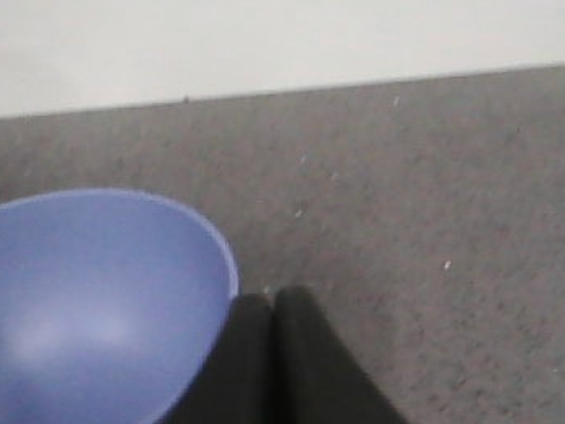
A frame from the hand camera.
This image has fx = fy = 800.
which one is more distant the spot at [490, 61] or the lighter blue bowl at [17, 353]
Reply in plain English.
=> The spot at [490, 61] lies farther out.
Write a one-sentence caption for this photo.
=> A blue bowl sits on a speckled grey-brown countertop beside a dark gripper.
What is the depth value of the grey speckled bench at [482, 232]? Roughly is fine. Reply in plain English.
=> The grey speckled bench at [482, 232] sits about 41 cm away.
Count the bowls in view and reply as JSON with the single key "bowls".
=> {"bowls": 1}
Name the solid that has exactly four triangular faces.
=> A tetrahedron
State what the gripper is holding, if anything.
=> Nothing visible
